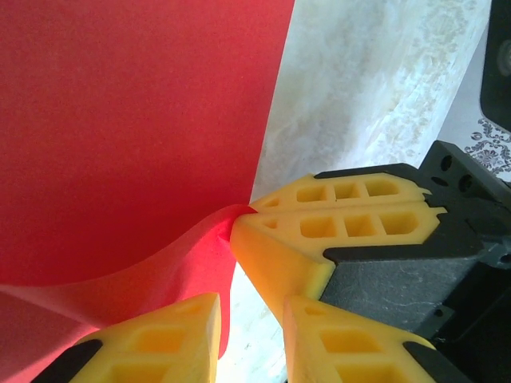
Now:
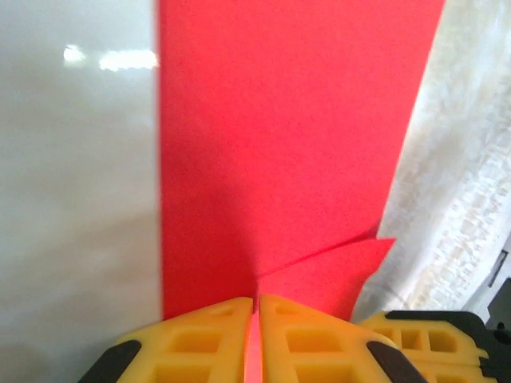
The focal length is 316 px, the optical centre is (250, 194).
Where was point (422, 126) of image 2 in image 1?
[298, 76]
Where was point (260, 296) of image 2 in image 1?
moved
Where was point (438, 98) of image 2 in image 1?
[315, 48]
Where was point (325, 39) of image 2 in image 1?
out of view
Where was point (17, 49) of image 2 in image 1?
out of view
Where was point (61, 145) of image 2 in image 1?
out of view
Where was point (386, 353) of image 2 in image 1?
on the gripper
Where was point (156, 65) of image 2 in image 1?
out of view
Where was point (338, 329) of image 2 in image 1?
on the gripper
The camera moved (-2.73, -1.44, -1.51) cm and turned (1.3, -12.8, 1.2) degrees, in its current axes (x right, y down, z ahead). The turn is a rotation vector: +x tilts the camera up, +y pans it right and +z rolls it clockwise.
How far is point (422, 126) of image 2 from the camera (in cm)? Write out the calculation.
Match in image 1: (298, 76)
Lens distortion: small
Corrected for the turn = (298, 76) rotated by (-1.3, 12.8, -1.2) degrees = (371, 75)
Shift in x = 371 - 422 = -51 px
Pixels from centre = 371 - 250 = 121 px
Depth = (focal length * move right - pixels from centre * move ahead) / shift = (316 * (-2.73) - 121 * (-1.51)) / (-51) = (-862.68 - (-182.71)) / (-51) = -679.97 / (-51) = 13.3 cm
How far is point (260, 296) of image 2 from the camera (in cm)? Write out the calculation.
Match in image 1: it moved, so can't triangulate
Depth ≈ 8.8 cm
